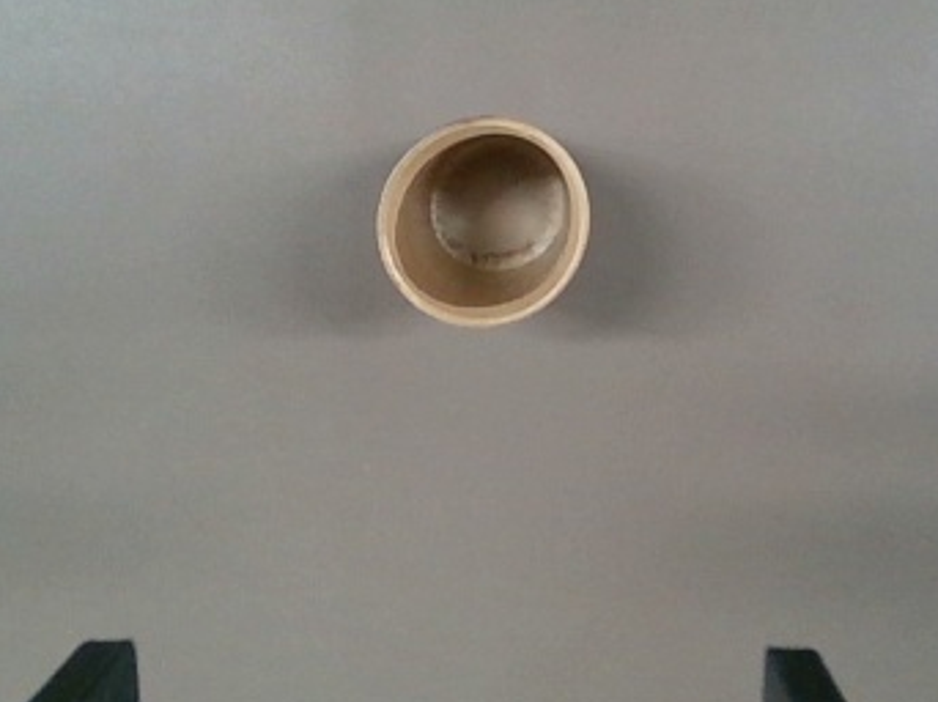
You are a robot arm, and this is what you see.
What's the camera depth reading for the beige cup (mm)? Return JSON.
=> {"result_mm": 524}
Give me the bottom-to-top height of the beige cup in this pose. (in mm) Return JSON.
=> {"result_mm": 115}
